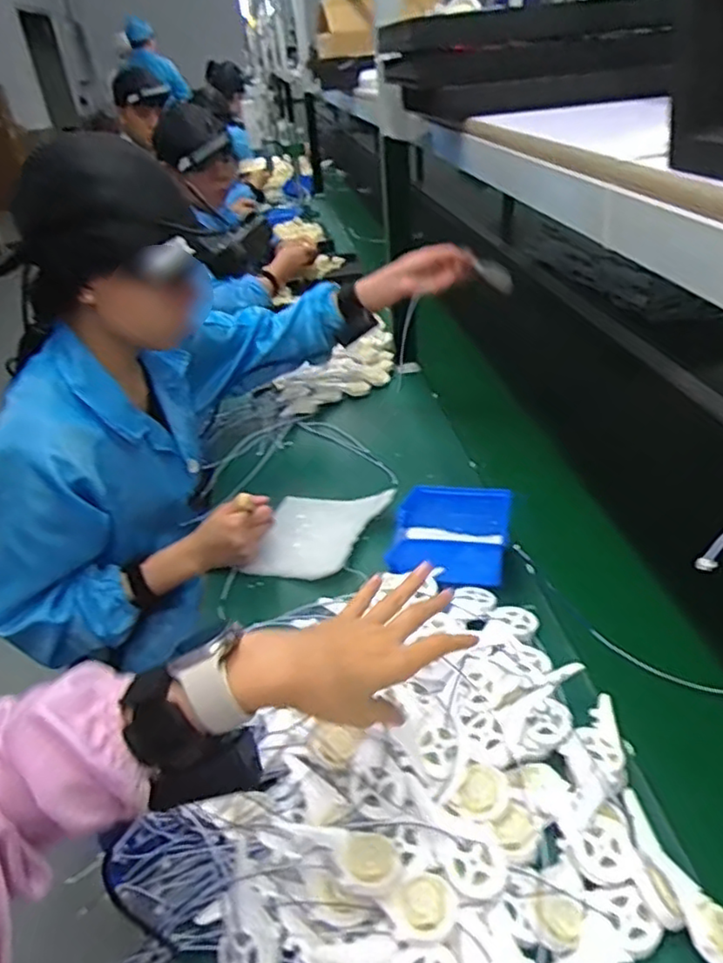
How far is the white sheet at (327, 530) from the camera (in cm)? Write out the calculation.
Edges: (241, 571), (395, 490)
Physical span ≈ 22.6 cm
Apparent span = sqrt((395 - 241)^2 + (571 - 490)^2) = 174 px
Focal length ≈ 650 px
Depth = focal length * physical span / apparent span = 650 * 22.6 / 174 = 84.4 cm
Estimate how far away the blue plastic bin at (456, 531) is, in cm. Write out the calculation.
Edges: (392, 539), (508, 538)
Physical span ≈ 13.7 cm
Apparent span = sqrt((508 - 392)^2 + (539 - 538)^2) = 116 px
Depth = focal length * physical span / apparent span = 650 * 13.7 / 116 = 76.8 cm
